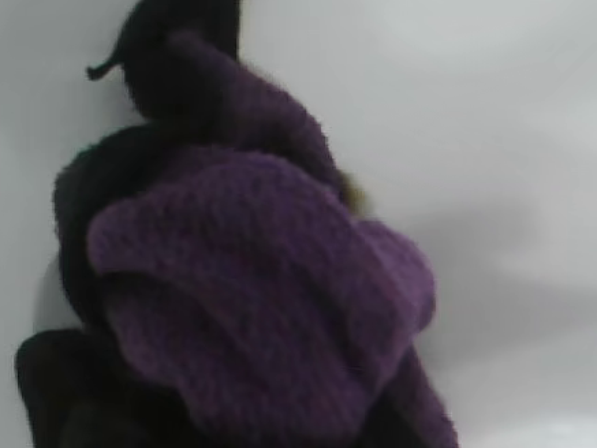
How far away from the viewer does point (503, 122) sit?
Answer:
Around 14.9 cm.
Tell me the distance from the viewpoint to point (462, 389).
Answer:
It's 14.7 cm away.
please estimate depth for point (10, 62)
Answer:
Around 15.7 cm.
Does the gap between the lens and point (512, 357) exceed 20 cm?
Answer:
no
